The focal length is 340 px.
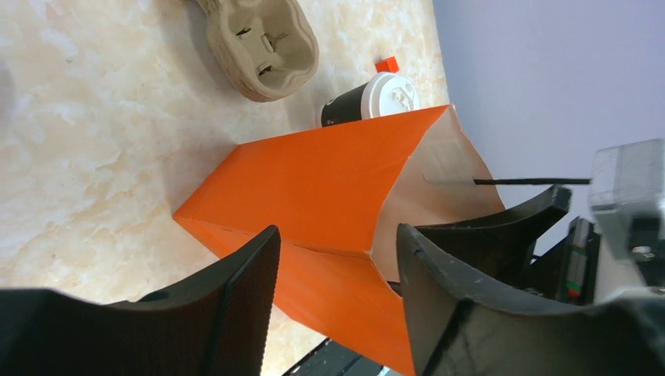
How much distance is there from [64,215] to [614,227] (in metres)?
0.371

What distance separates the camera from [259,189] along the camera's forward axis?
263 mm

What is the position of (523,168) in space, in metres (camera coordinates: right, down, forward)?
(0.408, -0.044, 0.741)

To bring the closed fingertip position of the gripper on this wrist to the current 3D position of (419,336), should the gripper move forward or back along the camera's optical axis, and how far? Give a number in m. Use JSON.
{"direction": "back", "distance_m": 0.044}

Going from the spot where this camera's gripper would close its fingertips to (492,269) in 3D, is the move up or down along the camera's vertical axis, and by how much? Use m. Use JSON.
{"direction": "down", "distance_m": 0.037}

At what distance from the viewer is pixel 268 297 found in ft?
0.395

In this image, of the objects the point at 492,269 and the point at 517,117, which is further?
the point at 517,117

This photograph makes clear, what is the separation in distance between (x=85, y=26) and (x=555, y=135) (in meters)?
0.762

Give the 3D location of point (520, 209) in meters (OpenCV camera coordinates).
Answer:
(0.118, 0.014, 0.218)

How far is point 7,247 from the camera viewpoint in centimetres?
26.0

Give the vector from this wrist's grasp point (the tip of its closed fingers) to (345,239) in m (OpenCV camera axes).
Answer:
(0.004, 0.006, 0.018)

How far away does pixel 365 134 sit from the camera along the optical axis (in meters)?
0.224

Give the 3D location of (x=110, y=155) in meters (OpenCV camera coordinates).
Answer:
(-0.207, -0.030, 0.306)

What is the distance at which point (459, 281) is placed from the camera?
0.083 meters

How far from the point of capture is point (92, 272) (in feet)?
0.970

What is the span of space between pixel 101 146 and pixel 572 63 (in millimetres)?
744

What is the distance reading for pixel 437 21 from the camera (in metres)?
0.724

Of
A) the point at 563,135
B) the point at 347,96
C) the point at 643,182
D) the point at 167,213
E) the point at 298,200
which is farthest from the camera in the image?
the point at 563,135

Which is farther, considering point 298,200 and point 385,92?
point 385,92

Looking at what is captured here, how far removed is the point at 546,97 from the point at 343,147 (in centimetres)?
61.7

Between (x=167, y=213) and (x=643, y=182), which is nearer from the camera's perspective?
(x=643, y=182)

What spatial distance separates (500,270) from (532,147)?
583mm

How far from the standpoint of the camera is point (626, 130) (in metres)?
0.597

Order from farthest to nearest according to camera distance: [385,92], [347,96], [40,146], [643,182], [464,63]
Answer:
[464,63] → [347,96] → [385,92] → [40,146] → [643,182]

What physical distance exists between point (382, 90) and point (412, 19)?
346 mm

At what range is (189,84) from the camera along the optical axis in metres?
0.356

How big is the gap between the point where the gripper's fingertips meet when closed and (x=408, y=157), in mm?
60
